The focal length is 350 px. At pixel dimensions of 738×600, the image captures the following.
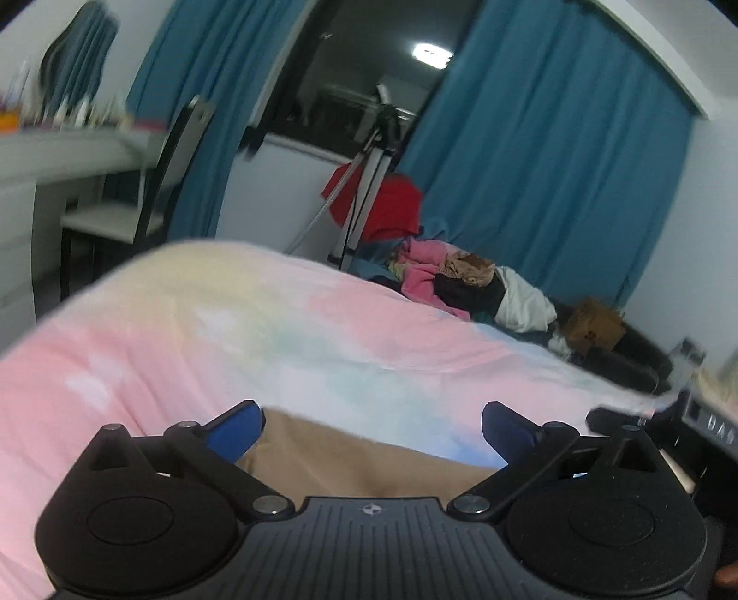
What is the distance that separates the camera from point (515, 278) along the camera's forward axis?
52.44 inches

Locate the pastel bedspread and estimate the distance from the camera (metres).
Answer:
(185, 333), 0.321 metres

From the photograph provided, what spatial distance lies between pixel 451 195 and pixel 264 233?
943 mm

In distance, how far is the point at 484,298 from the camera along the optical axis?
4.124 ft

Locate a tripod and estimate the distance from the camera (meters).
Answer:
(365, 185), 1.023 meters

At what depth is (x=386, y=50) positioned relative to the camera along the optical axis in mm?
1390

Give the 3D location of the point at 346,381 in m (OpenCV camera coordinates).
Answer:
(-0.026, 0.067, 0.361)

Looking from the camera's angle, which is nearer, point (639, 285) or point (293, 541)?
point (293, 541)

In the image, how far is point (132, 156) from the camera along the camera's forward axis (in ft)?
3.451

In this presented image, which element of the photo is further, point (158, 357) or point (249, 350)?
point (249, 350)

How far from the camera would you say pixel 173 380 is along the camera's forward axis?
269 mm

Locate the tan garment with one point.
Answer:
(351, 462)

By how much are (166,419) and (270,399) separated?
9.9 cm

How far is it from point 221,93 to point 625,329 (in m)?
2.442

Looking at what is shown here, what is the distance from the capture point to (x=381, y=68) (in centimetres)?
143.5

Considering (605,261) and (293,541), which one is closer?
(293,541)

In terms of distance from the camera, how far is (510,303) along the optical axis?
124.5 cm

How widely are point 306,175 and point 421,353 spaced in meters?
1.359

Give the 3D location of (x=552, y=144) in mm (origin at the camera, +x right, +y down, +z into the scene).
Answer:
(912, -877, 1392)

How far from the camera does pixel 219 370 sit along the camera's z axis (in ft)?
0.992
